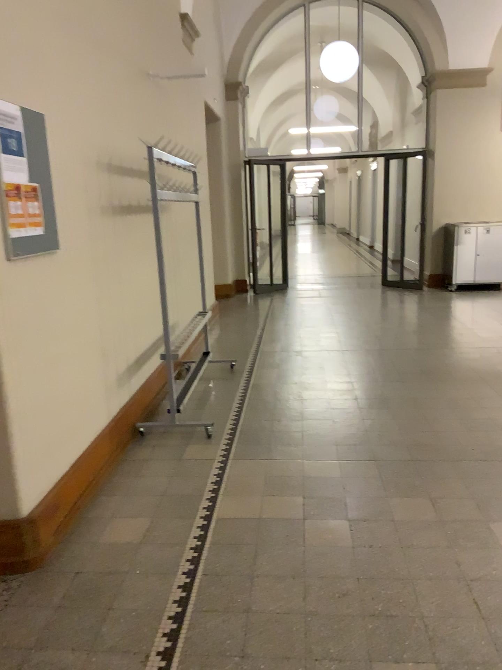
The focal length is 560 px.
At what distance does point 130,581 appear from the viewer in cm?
215

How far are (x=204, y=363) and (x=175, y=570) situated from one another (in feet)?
9.35

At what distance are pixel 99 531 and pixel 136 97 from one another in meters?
2.86

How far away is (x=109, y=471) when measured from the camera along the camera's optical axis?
3.07m

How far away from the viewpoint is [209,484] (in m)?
2.88

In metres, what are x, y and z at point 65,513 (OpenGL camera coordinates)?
(-0.83, -0.83, -2.51)

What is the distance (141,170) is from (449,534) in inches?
117

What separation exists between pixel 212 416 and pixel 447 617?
216 cm

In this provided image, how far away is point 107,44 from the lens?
10.8ft

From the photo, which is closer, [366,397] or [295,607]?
[295,607]

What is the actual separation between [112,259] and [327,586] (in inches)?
85.7

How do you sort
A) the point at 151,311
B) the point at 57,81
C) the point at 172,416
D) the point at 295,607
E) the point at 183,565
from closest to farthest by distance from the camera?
the point at 295,607
the point at 183,565
the point at 57,81
the point at 172,416
the point at 151,311

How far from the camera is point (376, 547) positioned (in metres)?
2.30

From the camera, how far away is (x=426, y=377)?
4426 millimetres

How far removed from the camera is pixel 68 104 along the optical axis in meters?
2.70

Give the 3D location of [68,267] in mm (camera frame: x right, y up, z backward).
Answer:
(-876, 292, -2684)

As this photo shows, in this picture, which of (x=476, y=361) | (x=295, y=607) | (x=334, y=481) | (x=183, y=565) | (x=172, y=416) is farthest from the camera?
(x=476, y=361)

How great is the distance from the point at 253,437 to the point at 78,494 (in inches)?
45.9

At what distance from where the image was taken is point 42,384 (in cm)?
239

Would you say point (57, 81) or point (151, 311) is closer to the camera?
point (57, 81)

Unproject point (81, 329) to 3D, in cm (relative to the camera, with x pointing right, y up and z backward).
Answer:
(-86, -1, -284)

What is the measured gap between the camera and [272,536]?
2408 millimetres
